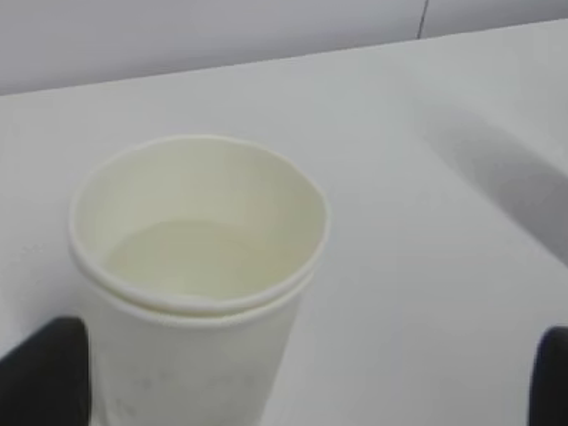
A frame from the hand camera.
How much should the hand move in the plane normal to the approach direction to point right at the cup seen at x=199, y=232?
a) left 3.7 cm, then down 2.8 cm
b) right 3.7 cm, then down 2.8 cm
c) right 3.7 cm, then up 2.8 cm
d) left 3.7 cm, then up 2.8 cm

a)

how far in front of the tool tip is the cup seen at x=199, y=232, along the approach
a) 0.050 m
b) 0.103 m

b)

